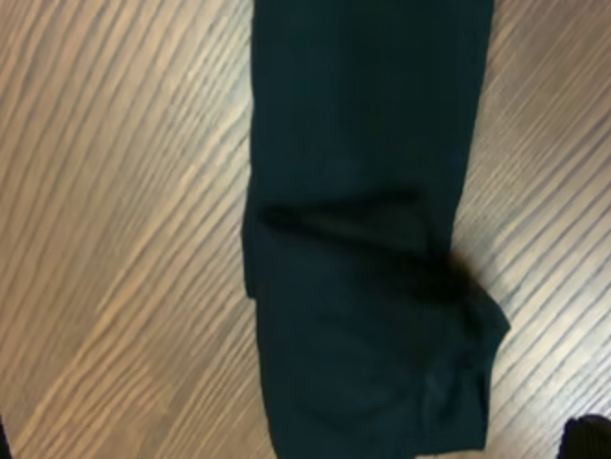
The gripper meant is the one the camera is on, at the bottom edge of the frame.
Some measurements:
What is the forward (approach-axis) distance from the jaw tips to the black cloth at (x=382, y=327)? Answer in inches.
The approach depth from the fingertips to the black cloth at (x=382, y=327) is about 8.3in.
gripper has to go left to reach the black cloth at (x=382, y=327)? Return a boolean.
false
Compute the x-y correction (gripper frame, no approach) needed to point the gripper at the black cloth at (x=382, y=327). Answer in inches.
The alignment correction needed for the black cloth at (x=382, y=327) in the gripper's own frame is 2.2in to the right and 4.7in down.
